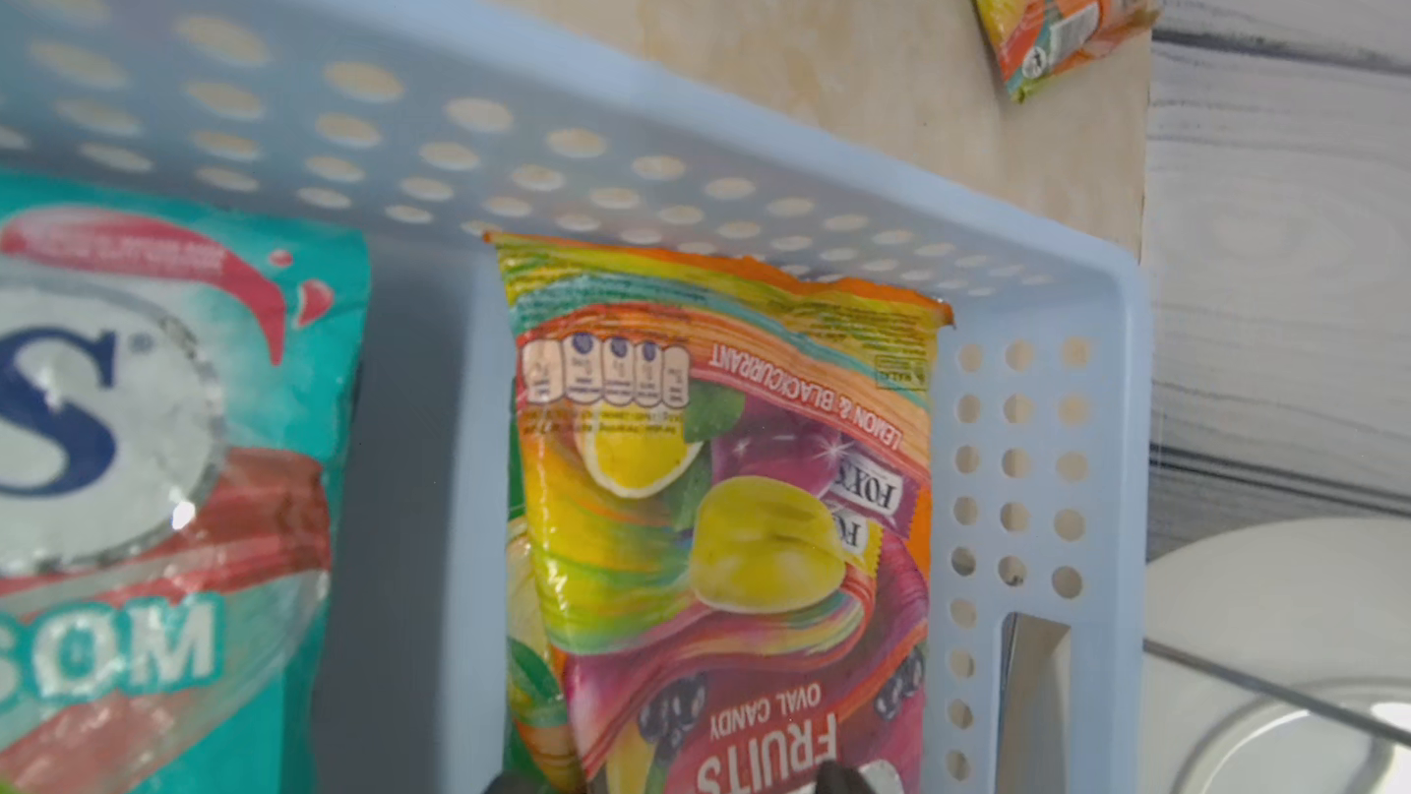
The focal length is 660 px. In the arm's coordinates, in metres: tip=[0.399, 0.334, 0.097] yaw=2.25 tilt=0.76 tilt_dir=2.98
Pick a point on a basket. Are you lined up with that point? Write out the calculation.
Basket: pixel (7, 1)
Where the gripper would land if lowered straight down: (584, 705)
Offset right in the image ~ -0.072 m
Offset up in the image ~ 0.086 m
Image right, in the arm's axes = (cos(yaw), sin(yaw)) = (cos(2.25), sin(2.25)) = (-0.628, 0.778)
Image up, in the arm's axes = (-sin(yaw), cos(yaw)) = (-0.778, -0.628)
Move = offset right * image right + offset up * image up = -0.072 * (-0.628, 0.778) + 0.086 * (-0.778, -0.628) = (-0.022, -0.110) m
New position = tip + move = (0.399, 0.334) + (-0.022, -0.110) = (0.377, 0.224) m
Length of the move = sqrt((-0.022)**2 + (-0.110)**2) = 0.112 m
Lined up (within 0.02 m)? 0.112 >= 0.02, so no
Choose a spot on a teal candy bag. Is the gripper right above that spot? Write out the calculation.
Teal candy bag: pixel (53, 374)
Where the gripper would land if lowered straight down: (584, 705)
Offset right in the image ~ -0.070 m
Offset up in the image ~ 0.053 m
Image right, in the arm's axes = (cos(yaw), sin(yaw)) = (cos(2.25), sin(2.25)) = (-0.628, 0.778)
Image up, in the arm's axes = (-sin(yaw), cos(yaw)) = (-0.778, -0.628)
Move = offset right * image right + offset up * image up = -0.070 * (-0.628, 0.778) + 0.053 * (-0.778, -0.628) = (0.003, -0.088) m
New position = tip + move = (0.399, 0.334) + (0.003, -0.088) = (0.402, 0.246) m
Length of the move = sqrt(0.003**2 + (-0.088)**2) = 0.088 m
Lined up (within 0.02 m)? 0.088 >= 0.02, so no
